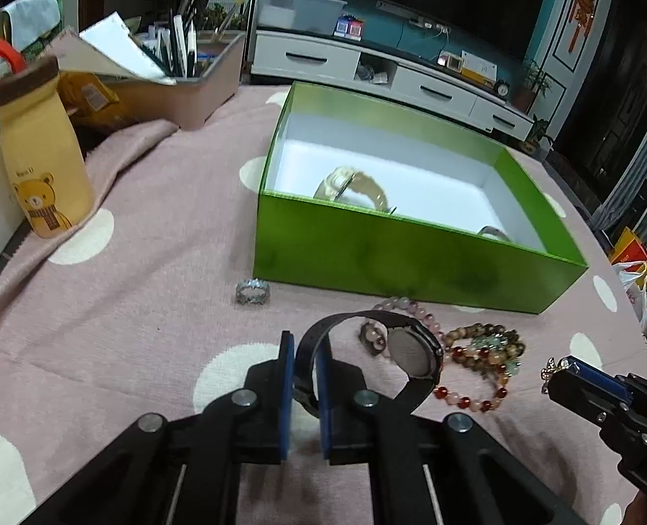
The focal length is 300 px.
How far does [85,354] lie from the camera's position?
0.441 ft

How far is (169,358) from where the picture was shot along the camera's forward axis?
0.498ft

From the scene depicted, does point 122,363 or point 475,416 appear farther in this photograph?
point 475,416

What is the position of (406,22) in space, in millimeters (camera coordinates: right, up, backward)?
(586, 1589, -1498)

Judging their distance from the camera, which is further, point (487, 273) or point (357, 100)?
point (357, 100)

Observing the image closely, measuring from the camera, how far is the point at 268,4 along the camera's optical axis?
118.0cm

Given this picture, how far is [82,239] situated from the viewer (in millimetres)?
183

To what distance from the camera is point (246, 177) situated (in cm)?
27.1

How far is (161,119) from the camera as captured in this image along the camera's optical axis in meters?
0.28

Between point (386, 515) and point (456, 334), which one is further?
point (456, 334)

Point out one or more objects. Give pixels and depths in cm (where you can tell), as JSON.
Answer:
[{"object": "TV stand", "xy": [402, 77], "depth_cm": 155.2}, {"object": "silver ring", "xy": [253, 290]}, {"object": "green box", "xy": [402, 255], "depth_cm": 18.1}, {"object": "yellow bear bottle", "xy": [40, 145]}, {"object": "gold watch", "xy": [352, 185]}, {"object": "black watch", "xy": [413, 355], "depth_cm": 13.7}]

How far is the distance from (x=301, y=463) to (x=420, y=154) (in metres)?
0.34

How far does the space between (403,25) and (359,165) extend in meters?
1.96

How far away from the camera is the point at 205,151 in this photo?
28.9 cm

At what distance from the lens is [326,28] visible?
1339mm

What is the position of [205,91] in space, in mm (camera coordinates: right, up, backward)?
(-134, 201, -296)

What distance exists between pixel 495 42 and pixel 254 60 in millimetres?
1688

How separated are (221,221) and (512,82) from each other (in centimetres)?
259.5
